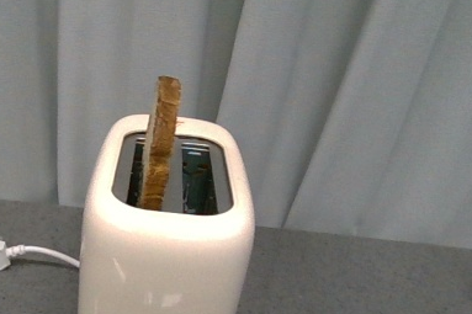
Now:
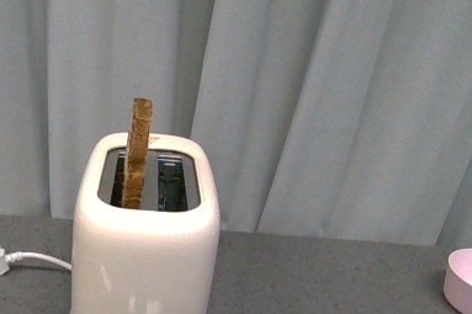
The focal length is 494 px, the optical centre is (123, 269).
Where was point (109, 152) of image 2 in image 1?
[125, 137]
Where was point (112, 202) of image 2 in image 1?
[129, 198]
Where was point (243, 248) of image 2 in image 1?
[268, 245]
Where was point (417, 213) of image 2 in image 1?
[463, 213]
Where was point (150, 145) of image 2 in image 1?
[176, 133]
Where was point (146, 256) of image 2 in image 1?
[167, 266]
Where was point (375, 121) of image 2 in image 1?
[426, 109]
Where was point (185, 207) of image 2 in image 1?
[214, 208]
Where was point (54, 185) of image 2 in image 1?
[63, 170]
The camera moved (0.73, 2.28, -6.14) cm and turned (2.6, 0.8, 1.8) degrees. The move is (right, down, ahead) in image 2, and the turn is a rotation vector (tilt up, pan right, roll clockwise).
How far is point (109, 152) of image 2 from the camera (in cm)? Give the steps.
Match in image 1: (125, 137)
Lens distortion: small
Corrected for the turn = (125, 137) rotated by (-2.6, -0.8, -1.8) degrees = (114, 161)
Disparity in y = 161 - 152 = 9 px, too small to triangulate
Estimated depth: about 51.0 cm
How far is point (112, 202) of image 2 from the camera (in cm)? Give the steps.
Match in image 1: (129, 198)
Lens distortion: small
Corrected for the turn = (129, 198) rotated by (-2.6, -0.8, -1.8) degrees = (120, 221)
Disparity in y = 221 - 202 = 19 px
Pixels from centre = 221 - 269 = -48 px
Depth = (focal length * move down - pixels from centre * move ahead) / disparity = (494 * 2.28 - (-48) * (-6.14)) / 19 = (1126.32 - 294.72) / 19 = 831.6 / 19 = 43.8 cm
